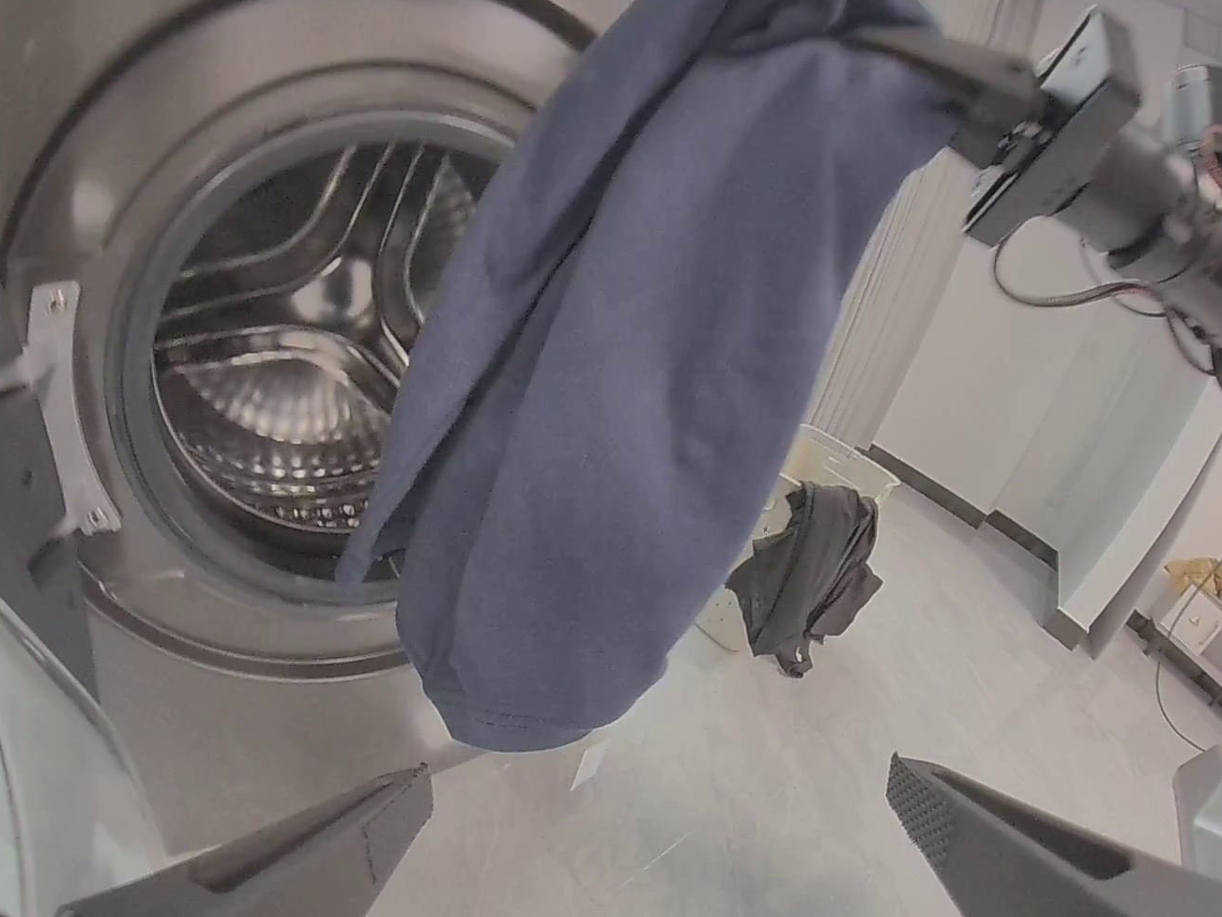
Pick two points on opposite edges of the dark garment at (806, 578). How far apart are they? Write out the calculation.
Real size ≈ 29.6 cm
Edge pixels: (754, 652), (865, 497)
Apparent size = √((865 - 754)² + (652 - 497)²) = 191 px
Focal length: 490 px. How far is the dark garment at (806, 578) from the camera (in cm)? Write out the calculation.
Depth = focal length × real size / apparent size = 490 × 29.6 / 191 = 75.9 cm
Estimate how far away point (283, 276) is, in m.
0.372
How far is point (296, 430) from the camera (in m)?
0.459
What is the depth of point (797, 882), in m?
0.522
